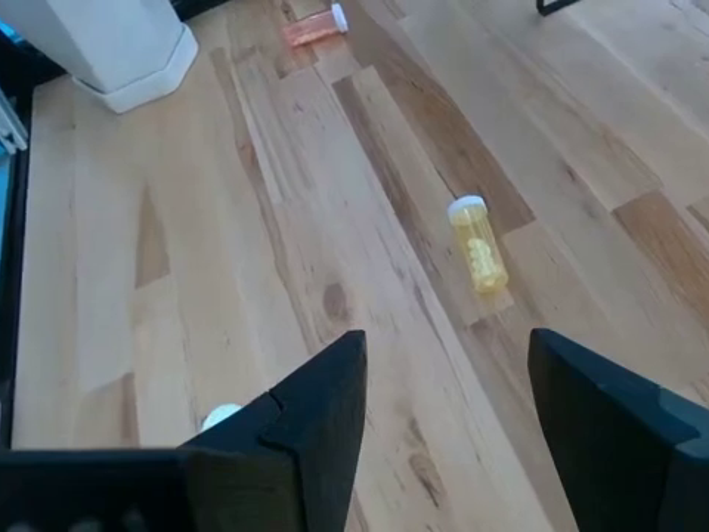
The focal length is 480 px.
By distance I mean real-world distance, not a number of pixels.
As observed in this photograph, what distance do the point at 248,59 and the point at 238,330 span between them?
0.309 m

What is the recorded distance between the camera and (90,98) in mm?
562

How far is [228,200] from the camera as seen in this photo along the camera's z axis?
1.383ft

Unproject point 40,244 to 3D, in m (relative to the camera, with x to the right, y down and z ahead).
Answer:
(-0.280, -0.019, 0.462)

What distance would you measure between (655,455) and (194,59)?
58.8 centimetres

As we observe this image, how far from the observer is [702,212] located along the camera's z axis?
0.291 metres

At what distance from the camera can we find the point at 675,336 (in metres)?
0.261

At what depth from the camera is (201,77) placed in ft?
1.718

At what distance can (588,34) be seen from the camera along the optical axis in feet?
1.299

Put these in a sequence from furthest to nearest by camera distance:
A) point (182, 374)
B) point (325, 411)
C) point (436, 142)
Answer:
point (436, 142), point (182, 374), point (325, 411)

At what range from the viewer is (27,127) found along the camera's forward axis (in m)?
0.568

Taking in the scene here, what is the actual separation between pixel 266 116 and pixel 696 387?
0.406 meters

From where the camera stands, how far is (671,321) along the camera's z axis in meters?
0.266

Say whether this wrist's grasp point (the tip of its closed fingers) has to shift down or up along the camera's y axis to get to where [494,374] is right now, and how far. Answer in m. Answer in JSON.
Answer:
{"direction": "down", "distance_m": 0.047}

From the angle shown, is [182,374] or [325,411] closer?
[325,411]

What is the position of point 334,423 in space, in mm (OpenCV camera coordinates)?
(-3, 24, 75)

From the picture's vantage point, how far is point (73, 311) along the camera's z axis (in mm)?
410

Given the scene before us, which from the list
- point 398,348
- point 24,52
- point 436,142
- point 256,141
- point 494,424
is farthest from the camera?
point 24,52

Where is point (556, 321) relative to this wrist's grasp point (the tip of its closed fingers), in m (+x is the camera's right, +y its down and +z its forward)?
(0.103, 0.016, 0.180)

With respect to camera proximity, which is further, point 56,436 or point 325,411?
point 56,436

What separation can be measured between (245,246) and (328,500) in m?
0.331

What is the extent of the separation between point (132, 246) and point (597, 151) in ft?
1.258

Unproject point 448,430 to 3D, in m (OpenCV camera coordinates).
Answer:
(0.055, 0.097, 0.276)

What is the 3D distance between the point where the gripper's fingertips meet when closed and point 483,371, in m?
0.193

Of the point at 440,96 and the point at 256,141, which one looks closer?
the point at 440,96

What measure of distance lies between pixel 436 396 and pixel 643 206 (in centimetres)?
19.1

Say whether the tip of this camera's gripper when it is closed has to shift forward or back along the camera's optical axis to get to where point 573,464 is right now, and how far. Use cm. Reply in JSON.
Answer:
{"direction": "back", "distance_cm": 2.7}
